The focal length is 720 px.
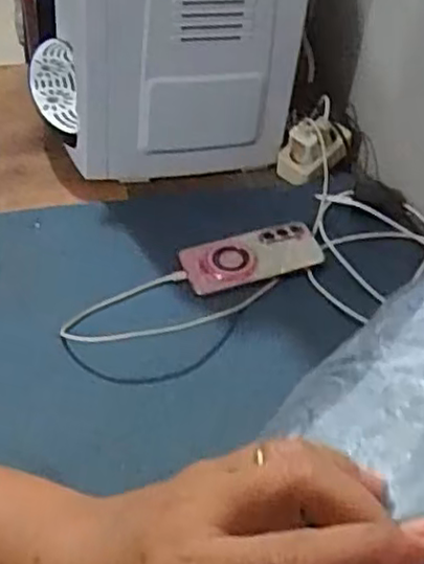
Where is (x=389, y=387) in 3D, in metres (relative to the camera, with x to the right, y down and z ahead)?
(0.076, 0.045, 0.310)

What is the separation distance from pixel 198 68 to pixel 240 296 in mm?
285

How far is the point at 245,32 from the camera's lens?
84.4 centimetres

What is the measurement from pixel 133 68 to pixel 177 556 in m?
0.748

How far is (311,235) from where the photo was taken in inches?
34.52

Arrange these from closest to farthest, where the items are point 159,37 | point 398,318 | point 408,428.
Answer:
point 408,428 → point 398,318 → point 159,37

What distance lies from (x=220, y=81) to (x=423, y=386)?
0.651 metres

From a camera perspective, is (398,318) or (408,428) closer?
(408,428)

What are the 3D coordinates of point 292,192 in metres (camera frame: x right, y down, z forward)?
(0.110, -0.123, 0.967)

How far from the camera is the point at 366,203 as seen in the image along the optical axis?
2.970 ft

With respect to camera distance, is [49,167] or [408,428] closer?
[408,428]

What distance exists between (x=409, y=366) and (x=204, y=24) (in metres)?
0.616

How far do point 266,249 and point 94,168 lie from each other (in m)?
0.269

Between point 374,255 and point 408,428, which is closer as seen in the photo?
point 408,428

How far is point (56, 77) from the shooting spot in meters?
1.009

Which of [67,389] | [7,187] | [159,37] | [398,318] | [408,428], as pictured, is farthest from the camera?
[7,187]

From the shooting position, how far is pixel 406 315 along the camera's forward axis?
1.173 ft

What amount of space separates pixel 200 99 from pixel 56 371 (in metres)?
0.381

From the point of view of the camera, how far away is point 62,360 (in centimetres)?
71.1

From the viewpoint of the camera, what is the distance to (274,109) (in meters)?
0.977

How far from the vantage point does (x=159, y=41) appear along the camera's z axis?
831mm

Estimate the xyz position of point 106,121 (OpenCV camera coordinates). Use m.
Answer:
(-0.146, -0.221, 0.978)

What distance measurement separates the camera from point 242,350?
0.719m
